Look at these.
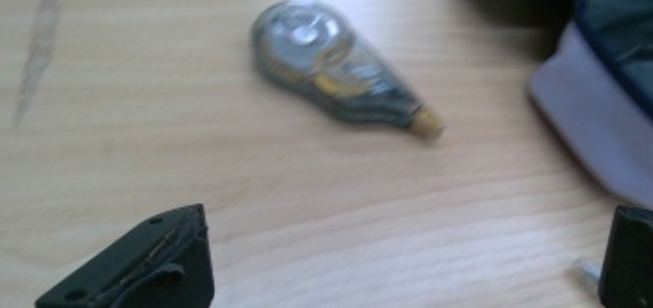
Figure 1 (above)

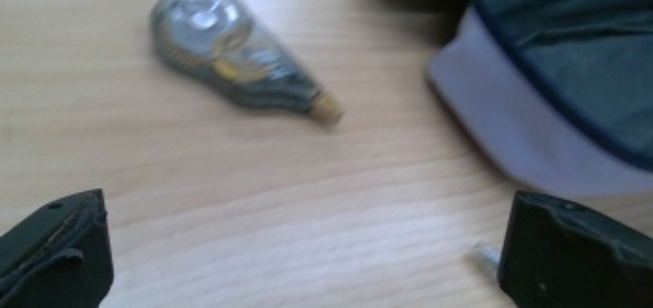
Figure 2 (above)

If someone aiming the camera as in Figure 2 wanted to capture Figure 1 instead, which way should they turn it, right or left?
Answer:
Left.
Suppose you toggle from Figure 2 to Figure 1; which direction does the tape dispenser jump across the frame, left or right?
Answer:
Right.
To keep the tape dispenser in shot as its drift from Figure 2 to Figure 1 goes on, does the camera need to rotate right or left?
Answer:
Right.
